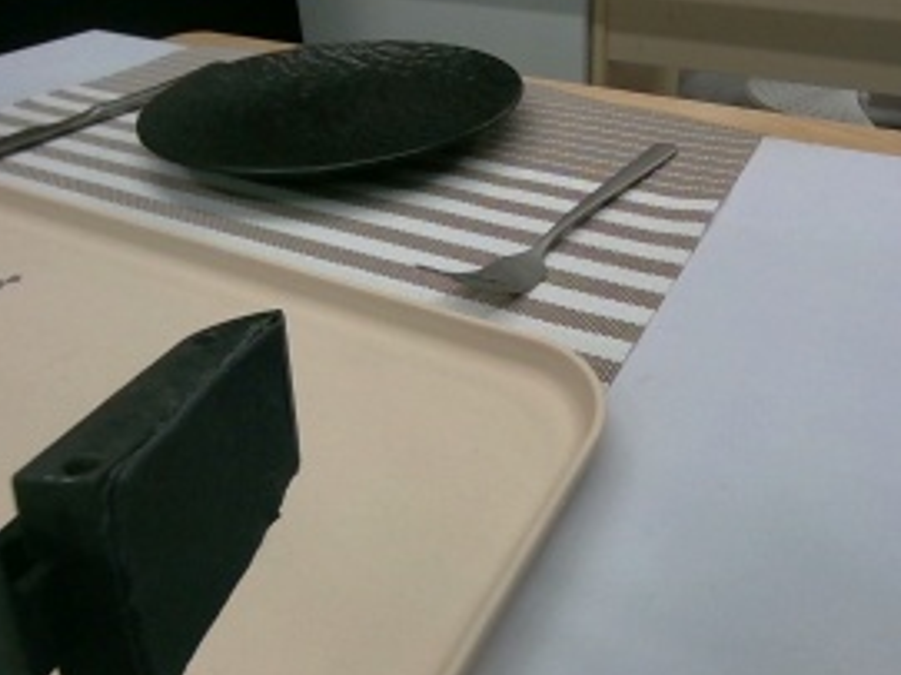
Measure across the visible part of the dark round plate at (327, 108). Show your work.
Actual size ≈ 20.2 cm
Opposite edges: (142, 139), (519, 76)
Size in pixels = √((519 - 142)² + (139 - 76)²) = 382 px
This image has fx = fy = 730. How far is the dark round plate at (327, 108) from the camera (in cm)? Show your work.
Distance = focal length × actual size / size in pixels = 730 × 20.2 / 382 = 38.6 cm
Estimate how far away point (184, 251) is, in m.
0.294
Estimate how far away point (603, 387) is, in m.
0.232
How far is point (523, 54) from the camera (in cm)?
155.4
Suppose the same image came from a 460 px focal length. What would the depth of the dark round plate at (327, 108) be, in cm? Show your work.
Distance = focal length × actual size / size in pixels = 460 × 20.2 / 382 = 24.3 cm
